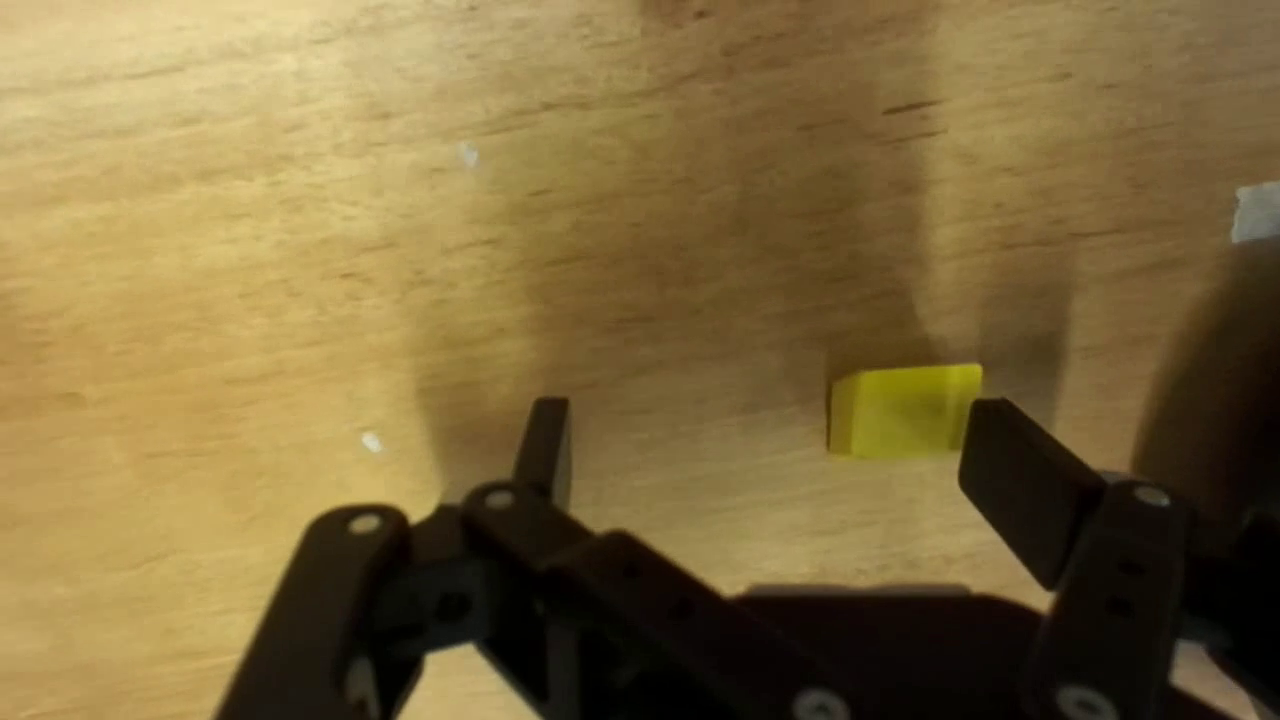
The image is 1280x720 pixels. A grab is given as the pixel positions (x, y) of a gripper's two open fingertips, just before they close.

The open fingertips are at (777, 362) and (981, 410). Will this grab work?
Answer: Yes

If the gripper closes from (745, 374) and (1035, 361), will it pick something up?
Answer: Yes

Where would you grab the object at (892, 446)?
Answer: [[850, 273], [906, 487]]

